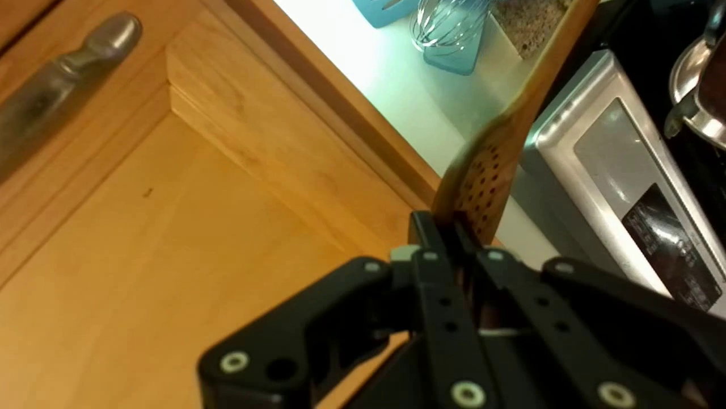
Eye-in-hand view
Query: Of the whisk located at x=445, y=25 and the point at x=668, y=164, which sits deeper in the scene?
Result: point at x=668, y=164
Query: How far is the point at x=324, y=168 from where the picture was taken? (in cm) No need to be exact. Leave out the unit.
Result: 23
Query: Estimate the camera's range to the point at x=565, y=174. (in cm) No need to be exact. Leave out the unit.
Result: 58
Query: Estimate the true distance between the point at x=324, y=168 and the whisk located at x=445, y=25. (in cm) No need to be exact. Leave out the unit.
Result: 42
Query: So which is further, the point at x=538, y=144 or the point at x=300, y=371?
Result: point at x=538, y=144
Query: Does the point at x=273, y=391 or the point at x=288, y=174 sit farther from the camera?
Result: point at x=288, y=174
